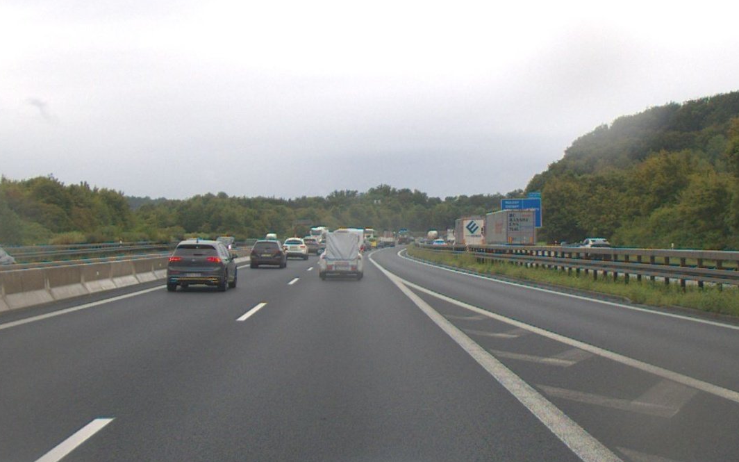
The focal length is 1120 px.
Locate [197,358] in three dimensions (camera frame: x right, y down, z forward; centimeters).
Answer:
(-219, 156, 1429)

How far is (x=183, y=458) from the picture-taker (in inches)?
312

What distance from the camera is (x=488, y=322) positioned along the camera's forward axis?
829 inches

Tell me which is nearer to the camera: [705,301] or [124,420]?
[124,420]

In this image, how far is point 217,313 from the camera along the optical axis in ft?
76.9

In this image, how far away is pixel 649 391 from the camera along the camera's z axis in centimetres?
1151

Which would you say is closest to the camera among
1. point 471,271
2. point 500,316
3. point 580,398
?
point 580,398

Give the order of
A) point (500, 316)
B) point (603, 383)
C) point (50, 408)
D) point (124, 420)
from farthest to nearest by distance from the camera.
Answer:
point (500, 316)
point (603, 383)
point (50, 408)
point (124, 420)

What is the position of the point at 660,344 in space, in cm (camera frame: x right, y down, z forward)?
(438, 163, 1687)

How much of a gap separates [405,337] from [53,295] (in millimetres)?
11664

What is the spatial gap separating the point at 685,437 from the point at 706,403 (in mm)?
1706

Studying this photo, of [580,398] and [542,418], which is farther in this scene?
[580,398]

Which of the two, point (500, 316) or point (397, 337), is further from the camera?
point (500, 316)

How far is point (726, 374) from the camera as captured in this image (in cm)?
1320

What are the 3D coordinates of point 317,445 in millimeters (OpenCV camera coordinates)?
(-393, 1551, 8494)

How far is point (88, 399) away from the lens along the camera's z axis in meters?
10.7

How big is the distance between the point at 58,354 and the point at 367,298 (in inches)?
606

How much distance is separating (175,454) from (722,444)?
413 cm

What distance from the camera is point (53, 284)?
1051 inches

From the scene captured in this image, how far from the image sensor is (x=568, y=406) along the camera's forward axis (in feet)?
34.7

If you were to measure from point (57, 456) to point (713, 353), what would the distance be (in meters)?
10.2

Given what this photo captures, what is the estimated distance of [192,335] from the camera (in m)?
18.0

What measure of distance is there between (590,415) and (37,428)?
4734 millimetres
